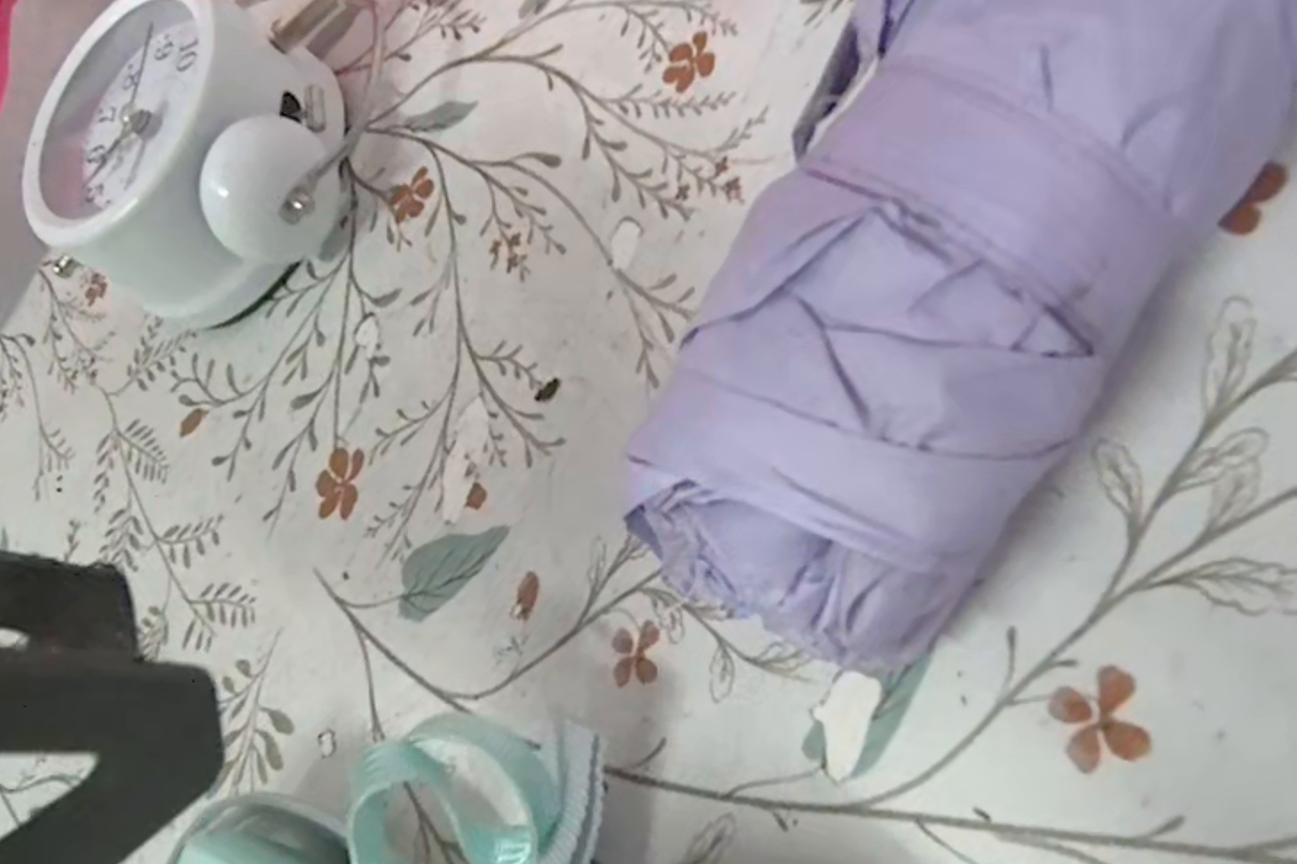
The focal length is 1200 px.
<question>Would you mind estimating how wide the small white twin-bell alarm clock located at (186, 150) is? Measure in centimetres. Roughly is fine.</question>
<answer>7 cm.</answer>
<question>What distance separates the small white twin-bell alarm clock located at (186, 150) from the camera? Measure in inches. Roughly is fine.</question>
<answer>12 in.</answer>
